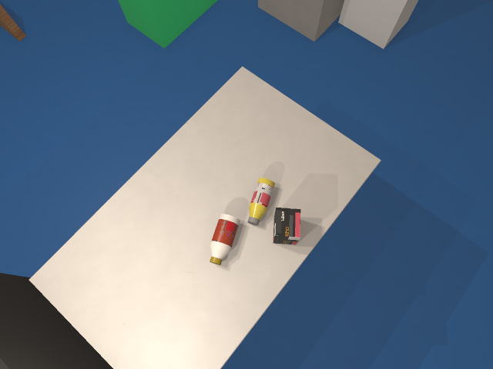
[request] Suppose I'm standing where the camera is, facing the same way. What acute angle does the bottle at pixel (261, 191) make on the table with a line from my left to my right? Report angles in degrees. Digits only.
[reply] 72
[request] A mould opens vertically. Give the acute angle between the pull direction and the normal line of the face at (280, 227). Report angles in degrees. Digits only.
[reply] 0
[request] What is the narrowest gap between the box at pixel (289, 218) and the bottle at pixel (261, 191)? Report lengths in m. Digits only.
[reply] 0.024
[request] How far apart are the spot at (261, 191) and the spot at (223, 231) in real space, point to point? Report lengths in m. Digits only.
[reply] 0.149
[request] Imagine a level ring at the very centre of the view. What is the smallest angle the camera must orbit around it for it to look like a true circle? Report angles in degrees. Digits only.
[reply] 20
